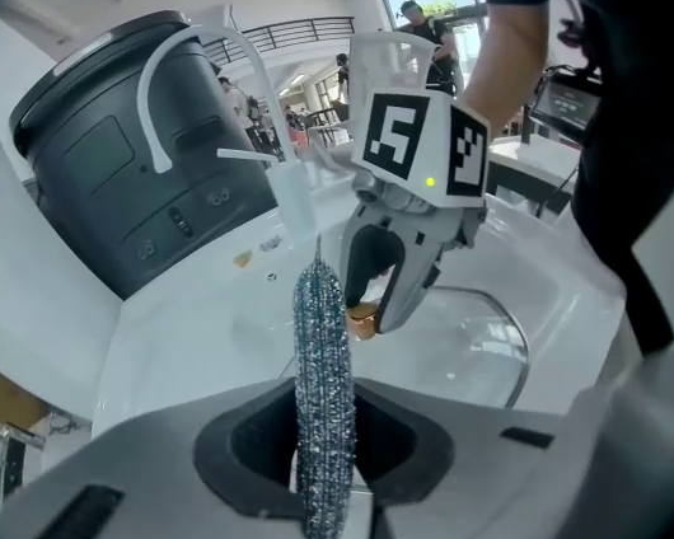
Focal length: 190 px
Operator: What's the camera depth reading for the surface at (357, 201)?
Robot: 0.346 meters
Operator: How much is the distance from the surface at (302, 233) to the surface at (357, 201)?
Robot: 0.122 meters
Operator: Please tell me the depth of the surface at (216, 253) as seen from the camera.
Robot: 0.315 meters
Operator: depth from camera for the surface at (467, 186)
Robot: 0.106 meters
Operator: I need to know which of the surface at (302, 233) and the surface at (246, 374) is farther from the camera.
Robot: The surface at (302, 233)
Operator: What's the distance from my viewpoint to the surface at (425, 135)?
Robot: 0.094 meters
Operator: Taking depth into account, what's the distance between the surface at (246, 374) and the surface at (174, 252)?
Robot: 0.379 meters
